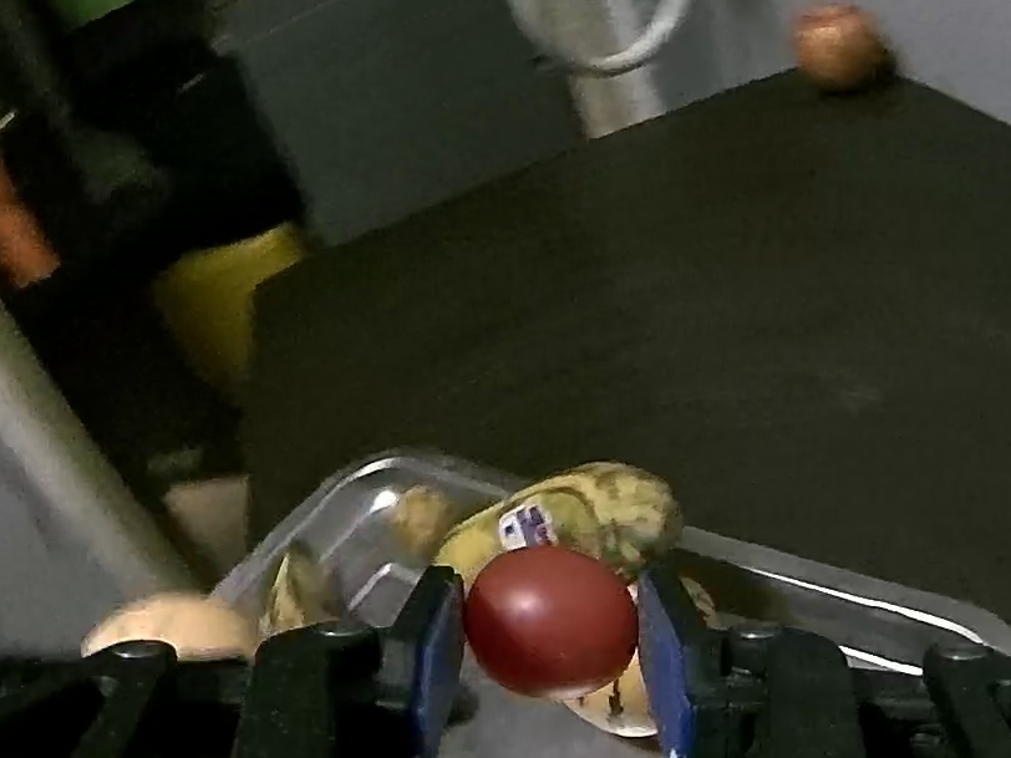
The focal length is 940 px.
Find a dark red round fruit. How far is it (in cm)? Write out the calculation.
Position in the image: (549, 620)
Opposite edges: (550, 545), (550, 697)
Apparent size = 697 − 545 = 152 px
Actual size ≈ 2.6 cm
Depth = focal length × actual size / apparent size = 940 × 2.6 / 152 = 16.1 cm
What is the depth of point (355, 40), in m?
1.180
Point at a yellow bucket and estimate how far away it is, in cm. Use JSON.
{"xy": [203, 300], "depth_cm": 177.6}
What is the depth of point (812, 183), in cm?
51.7
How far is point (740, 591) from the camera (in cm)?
29.8
